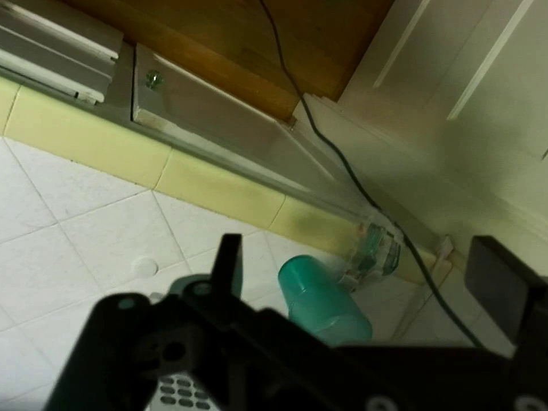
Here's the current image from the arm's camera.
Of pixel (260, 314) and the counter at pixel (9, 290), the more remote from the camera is the counter at pixel (9, 290).
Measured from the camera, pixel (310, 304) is 49.8 centimetres away.
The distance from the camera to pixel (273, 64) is 142.2 centimetres.
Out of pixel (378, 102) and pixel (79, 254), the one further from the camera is pixel (378, 102).
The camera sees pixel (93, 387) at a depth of 8.1 centimetres.
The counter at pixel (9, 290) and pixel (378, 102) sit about 115.9 centimetres from each other.
